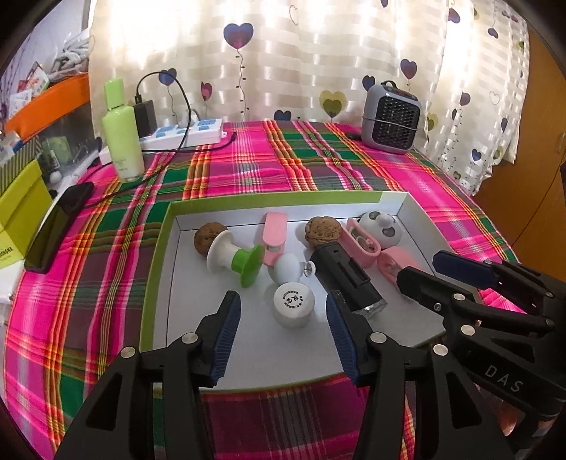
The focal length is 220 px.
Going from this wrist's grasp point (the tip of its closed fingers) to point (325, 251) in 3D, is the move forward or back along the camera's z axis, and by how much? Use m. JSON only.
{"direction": "forward", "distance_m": 0.031}

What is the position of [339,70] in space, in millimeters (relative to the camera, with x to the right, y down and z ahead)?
(137, -409, 396)

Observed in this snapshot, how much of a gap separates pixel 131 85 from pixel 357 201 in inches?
21.48

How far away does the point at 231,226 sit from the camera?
0.651 feet

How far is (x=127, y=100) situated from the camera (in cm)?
33.6

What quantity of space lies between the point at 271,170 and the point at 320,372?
236 mm

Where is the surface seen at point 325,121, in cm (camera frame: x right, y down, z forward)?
(11.1, -30.8, 49.6)

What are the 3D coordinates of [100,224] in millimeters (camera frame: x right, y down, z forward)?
(-217, -18, 192)

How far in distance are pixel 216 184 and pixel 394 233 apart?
202 millimetres

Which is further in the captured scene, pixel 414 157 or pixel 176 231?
pixel 414 157

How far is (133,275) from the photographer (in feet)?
0.51

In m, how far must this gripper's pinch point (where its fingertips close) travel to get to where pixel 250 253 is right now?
0.04

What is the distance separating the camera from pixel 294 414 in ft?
0.33

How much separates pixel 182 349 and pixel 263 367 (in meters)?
0.07

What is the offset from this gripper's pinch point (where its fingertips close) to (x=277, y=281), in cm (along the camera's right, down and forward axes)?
(-0.4, -0.6, 2.2)

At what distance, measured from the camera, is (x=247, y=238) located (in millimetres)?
192

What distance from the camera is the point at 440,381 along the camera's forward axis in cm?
4.4

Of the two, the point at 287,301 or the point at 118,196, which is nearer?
the point at 287,301

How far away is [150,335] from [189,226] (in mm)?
111

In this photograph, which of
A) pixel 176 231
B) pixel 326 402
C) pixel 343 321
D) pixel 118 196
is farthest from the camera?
pixel 118 196

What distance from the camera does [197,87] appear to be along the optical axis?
378 mm

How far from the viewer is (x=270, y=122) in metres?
0.43

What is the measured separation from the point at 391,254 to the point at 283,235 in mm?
89

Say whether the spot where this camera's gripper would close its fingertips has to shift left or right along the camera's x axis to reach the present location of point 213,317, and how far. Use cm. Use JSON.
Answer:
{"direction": "left", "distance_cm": 3.1}

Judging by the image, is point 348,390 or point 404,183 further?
point 404,183

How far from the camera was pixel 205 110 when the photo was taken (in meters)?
0.41

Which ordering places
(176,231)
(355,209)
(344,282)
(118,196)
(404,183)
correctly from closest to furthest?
(344,282) → (176,231) → (355,209) → (118,196) → (404,183)
